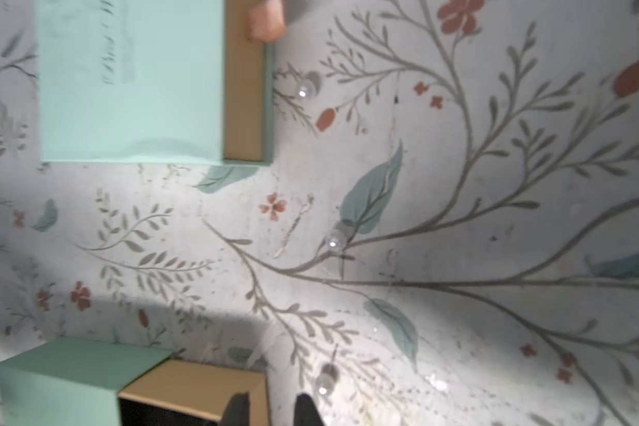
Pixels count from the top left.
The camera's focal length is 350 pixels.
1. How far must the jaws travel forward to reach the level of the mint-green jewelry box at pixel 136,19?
7.1 cm in the pointing direction.
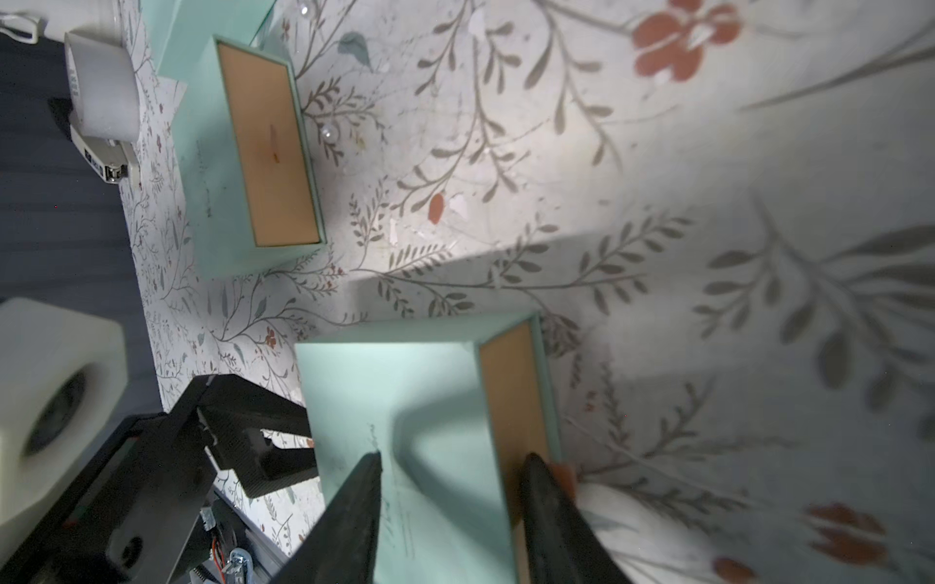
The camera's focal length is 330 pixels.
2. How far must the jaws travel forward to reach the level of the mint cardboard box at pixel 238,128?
9.8 cm in the pointing direction.
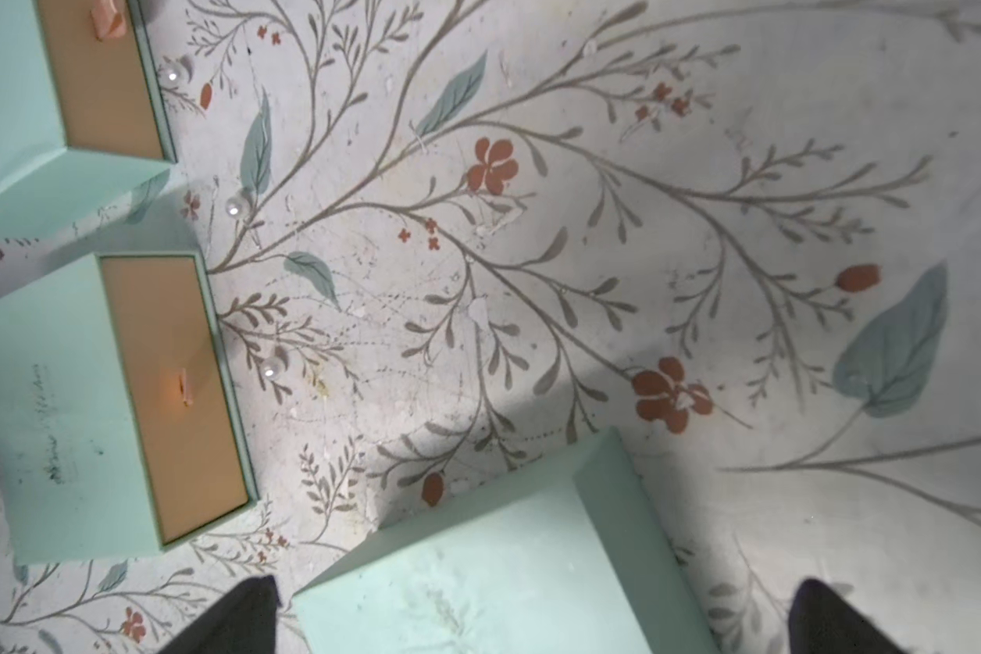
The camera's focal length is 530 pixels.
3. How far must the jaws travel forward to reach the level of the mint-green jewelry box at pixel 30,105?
11.5 cm in the pointing direction.
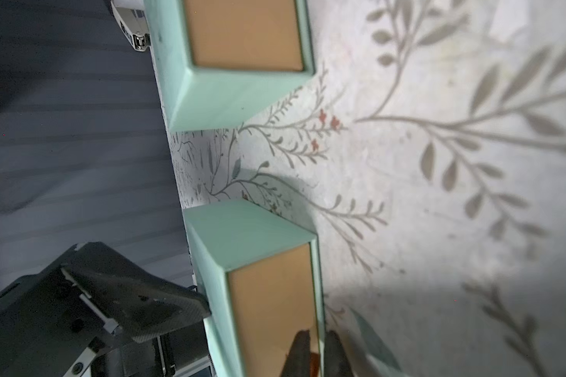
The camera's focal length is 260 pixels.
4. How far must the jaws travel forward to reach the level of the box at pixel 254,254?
0.8 cm in the pointing direction.
